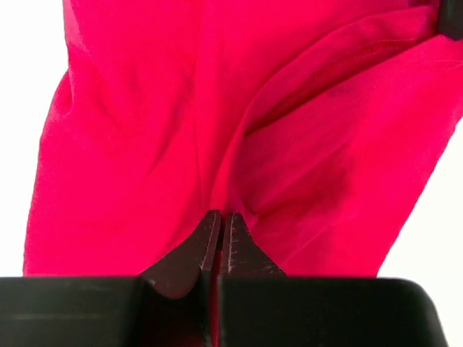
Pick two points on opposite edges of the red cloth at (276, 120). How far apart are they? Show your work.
Actual span ~ 20.5 cm
Edges: (47, 120), (457, 121)
Span in the image = sqrt((457 - 47)**2 + (121 - 120)**2) = 410 px
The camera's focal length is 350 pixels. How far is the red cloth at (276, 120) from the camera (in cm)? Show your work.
Depth = focal length * actual span / span in the image = 350 * 20.5 / 410 = 17.5 cm
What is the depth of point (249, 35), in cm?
15.4
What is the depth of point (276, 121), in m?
0.168
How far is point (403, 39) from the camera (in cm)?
16.2
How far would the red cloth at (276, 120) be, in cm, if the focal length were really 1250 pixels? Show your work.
Depth = focal length * actual span / span in the image = 1250 * 20.5 / 410 = 62.5 cm
